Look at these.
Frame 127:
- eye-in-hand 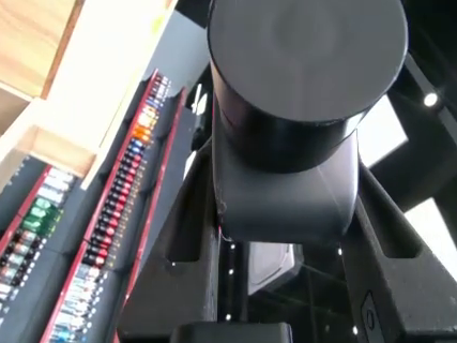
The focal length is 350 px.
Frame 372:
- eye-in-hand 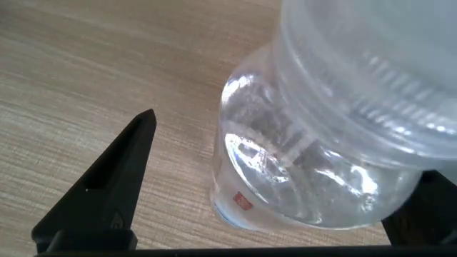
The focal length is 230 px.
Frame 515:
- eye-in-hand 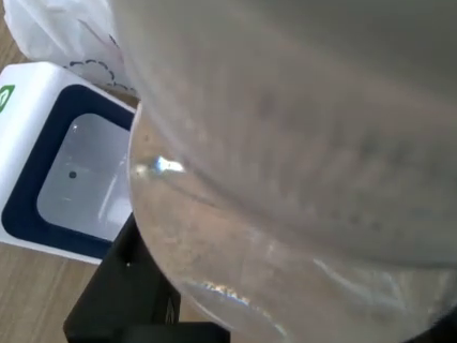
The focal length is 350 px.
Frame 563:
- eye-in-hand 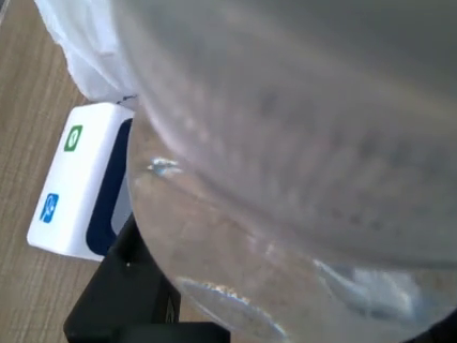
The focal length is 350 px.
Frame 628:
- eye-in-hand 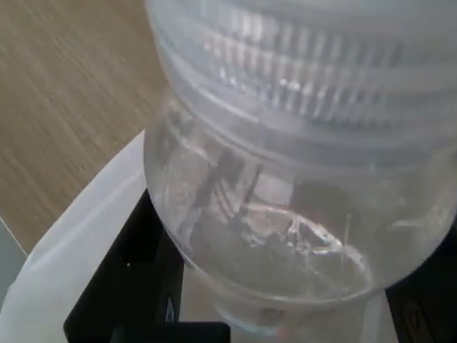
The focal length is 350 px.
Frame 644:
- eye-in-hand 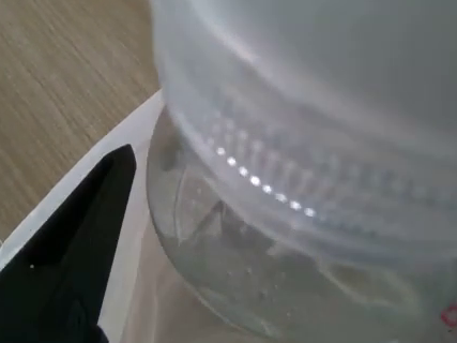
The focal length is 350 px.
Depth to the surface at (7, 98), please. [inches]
Somewhere near 8.2 inches.

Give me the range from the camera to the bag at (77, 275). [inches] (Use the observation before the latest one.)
Around 6.5 inches.

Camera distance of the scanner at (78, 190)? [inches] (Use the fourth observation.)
9.4 inches.

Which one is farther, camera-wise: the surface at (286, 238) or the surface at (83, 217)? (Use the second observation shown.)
The surface at (286, 238), I'd say.

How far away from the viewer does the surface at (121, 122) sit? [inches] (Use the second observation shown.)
Around 8.6 inches.

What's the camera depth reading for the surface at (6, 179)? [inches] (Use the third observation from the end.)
That's 9.6 inches.

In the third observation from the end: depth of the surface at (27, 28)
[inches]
Approximately 10.0 inches.

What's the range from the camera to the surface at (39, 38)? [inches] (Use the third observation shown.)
Close to 9.2 inches.

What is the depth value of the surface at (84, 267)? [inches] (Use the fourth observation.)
Roughly 10.8 inches.

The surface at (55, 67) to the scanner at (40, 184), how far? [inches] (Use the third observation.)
Best guess: 2.9 inches.

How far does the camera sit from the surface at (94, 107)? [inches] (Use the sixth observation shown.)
About 7.9 inches.

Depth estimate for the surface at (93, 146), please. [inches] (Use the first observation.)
It's about 37.0 inches away.

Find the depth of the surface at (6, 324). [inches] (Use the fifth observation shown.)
About 6.1 inches.

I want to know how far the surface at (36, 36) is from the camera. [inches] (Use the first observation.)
Roughly 28.8 inches from the viewpoint.

